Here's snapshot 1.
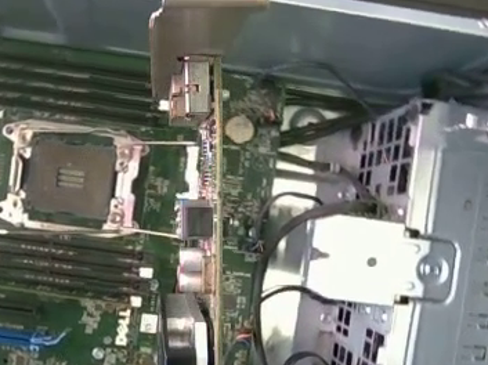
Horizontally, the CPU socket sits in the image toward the left.
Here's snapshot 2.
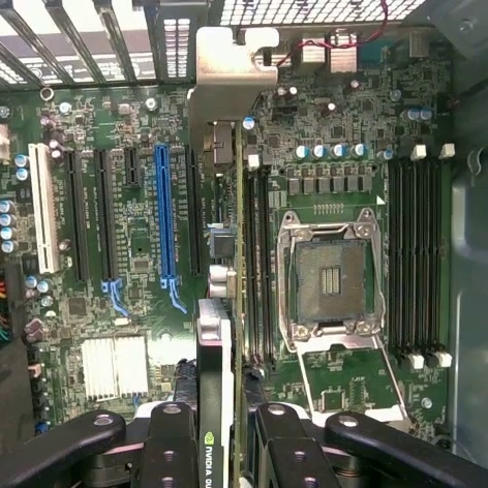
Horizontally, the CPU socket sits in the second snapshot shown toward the right.
